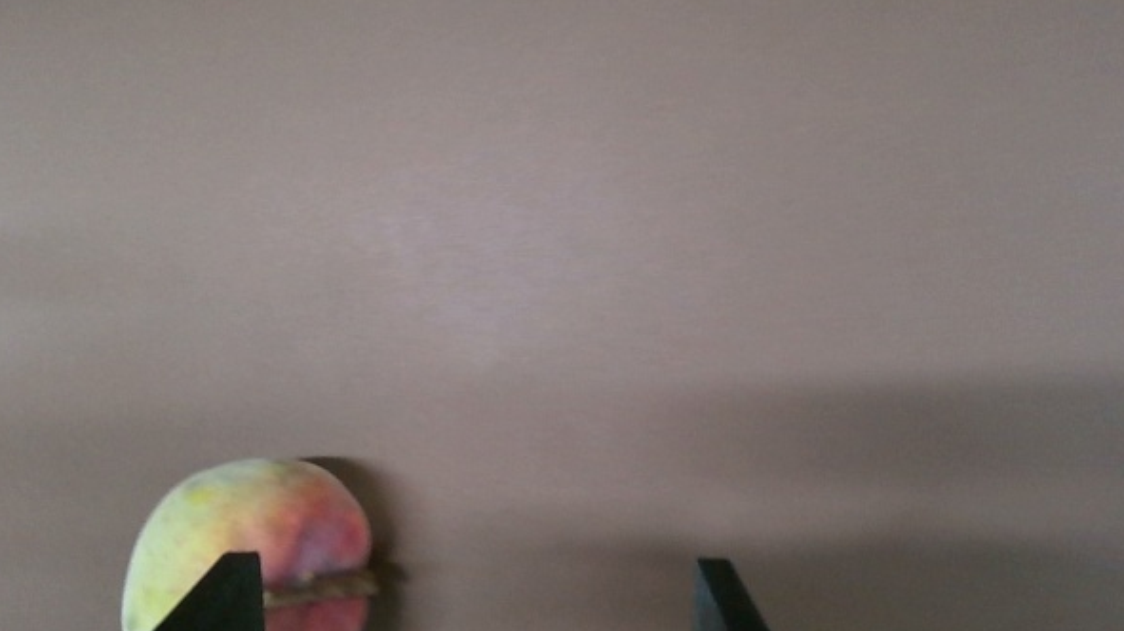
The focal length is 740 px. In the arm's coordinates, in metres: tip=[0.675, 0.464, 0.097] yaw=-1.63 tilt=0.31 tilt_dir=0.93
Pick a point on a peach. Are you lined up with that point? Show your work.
Peach: pixel (288, 512)
Where the gripper would land: (572, 489)
Offset right in the picture ≈ -0.081 m
Offset up in the picture ≈ -0.001 m
Picture right, in the arm's axes = (cos(yaw), sin(yaw)) = (cos(-1.63), sin(-1.63)) = (-0.059, -0.998)
Picture up, in the arm's axes = (-sin(yaw), cos(yaw)) = (0.998, -0.059)
Move = offset right × picture right + offset up × picture up = -0.081 × (-0.059, -0.998) + (-0.001) × (0.998, -0.059) = (0.004, 0.081) m
New position = tip + move = (0.675, 0.464) + (0.004, 0.081) = (0.679, 0.545) m
Length of the move = √(0.004² + 0.081²) = 0.081 m
Lined up (within 0.02 m)? 0.081 ≥ 0.02, so no
